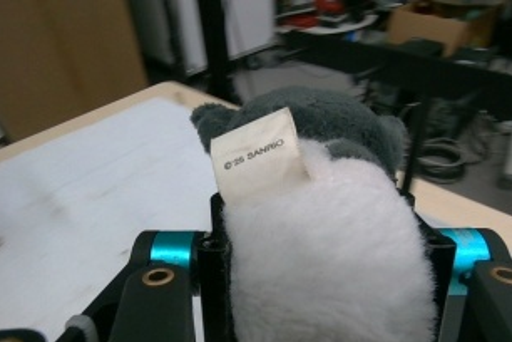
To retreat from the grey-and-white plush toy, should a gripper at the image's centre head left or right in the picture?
left
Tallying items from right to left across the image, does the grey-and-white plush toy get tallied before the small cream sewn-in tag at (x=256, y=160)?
yes
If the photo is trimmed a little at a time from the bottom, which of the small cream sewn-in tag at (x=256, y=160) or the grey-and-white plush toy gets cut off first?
the grey-and-white plush toy
